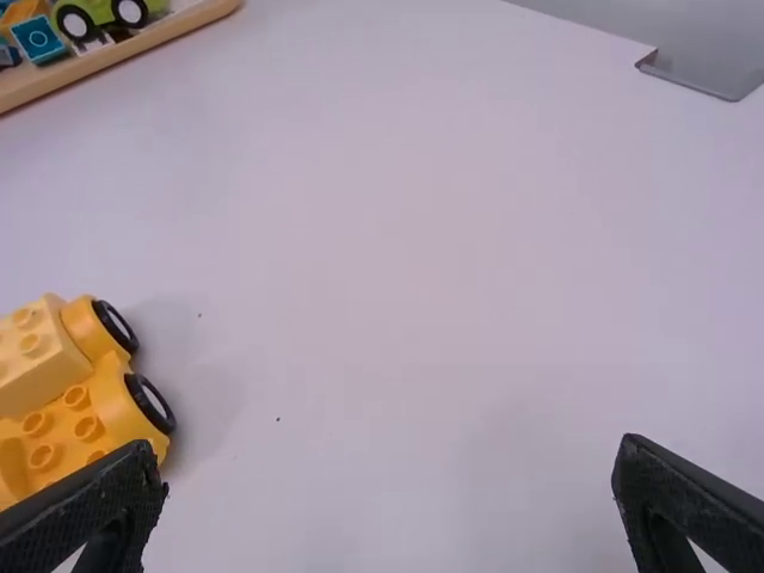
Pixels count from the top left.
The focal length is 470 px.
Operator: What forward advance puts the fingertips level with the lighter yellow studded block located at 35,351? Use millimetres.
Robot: ~69 mm
